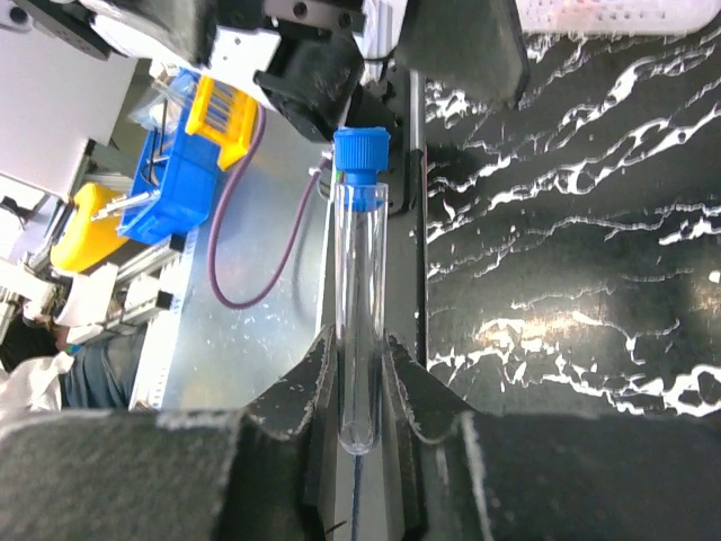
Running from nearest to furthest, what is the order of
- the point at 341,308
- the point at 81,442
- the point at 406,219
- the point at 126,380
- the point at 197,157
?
the point at 81,442, the point at 341,308, the point at 406,219, the point at 197,157, the point at 126,380

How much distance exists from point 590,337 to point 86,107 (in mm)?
2359

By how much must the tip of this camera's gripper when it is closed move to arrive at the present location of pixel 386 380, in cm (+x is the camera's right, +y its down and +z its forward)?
(0.7, 0.4, -5.3)

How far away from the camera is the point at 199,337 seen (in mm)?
631

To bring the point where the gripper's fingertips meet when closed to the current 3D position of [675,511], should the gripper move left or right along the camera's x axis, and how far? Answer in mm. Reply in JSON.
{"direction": "right", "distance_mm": 23}

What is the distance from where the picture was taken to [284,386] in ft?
0.30

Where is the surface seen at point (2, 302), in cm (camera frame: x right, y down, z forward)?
(-138.1, 10.4, 166.3)

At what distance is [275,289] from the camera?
538 mm

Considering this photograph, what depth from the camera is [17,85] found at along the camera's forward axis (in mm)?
1806

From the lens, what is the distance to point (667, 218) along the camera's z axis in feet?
0.89

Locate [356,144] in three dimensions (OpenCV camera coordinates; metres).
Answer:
(-0.002, -0.030, 0.103)

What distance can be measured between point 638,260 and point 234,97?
68.0 cm

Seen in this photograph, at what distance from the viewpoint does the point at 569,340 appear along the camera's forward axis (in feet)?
0.95

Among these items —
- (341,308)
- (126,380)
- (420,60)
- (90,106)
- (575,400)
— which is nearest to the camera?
(341,308)

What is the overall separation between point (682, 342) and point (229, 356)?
478 millimetres

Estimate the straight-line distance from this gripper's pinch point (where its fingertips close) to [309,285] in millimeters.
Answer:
351

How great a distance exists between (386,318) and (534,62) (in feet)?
0.85

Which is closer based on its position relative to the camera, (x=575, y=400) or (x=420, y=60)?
(x=420, y=60)

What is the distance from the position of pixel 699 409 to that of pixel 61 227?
2.02 m

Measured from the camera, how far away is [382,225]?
112 mm

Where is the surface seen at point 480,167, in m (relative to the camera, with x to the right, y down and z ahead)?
(0.102, -0.095, 0.388)

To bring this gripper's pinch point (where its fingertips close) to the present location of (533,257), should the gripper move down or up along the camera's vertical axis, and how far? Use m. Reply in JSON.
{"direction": "up", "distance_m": 0.033}

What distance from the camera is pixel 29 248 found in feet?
7.51

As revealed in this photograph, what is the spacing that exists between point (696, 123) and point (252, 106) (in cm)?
65.4

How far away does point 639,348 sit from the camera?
261mm

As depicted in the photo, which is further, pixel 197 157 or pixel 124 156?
pixel 124 156

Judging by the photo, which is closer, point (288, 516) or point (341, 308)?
point (288, 516)
